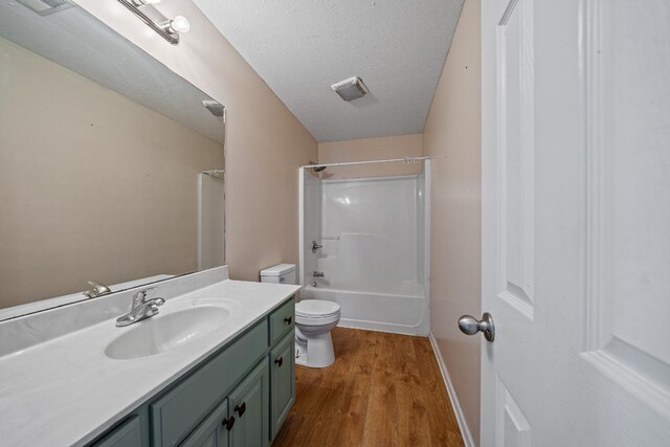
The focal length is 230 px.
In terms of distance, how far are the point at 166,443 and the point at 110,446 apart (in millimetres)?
170

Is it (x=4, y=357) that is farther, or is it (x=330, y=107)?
(x=330, y=107)

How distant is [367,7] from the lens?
1.29 m

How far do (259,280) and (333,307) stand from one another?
0.64m

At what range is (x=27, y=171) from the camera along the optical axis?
713 millimetres

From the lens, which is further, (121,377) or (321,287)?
(321,287)

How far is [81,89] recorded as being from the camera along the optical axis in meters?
0.83

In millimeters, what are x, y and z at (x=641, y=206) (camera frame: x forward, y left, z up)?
(238, -312, 17)

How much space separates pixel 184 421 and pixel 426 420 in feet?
4.41

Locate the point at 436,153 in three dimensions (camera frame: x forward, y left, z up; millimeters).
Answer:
(2078, -900, 625)

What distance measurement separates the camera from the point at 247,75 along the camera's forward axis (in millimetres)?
1713

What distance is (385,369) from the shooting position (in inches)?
72.6

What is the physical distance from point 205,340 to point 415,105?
2.48 meters

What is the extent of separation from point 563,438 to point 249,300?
42.1 inches

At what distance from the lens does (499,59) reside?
519 mm

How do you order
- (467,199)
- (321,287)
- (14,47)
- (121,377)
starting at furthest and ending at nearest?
(321,287) → (467,199) → (14,47) → (121,377)

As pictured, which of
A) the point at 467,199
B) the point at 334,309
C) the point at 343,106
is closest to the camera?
the point at 467,199

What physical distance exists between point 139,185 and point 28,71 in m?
0.43

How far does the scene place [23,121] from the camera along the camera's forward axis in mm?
708

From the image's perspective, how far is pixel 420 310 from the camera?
2.41m

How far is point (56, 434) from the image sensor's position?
0.42 meters

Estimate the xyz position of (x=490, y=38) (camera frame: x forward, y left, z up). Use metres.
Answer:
(0.57, -0.38, 0.45)

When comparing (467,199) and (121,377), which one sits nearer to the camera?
(121,377)
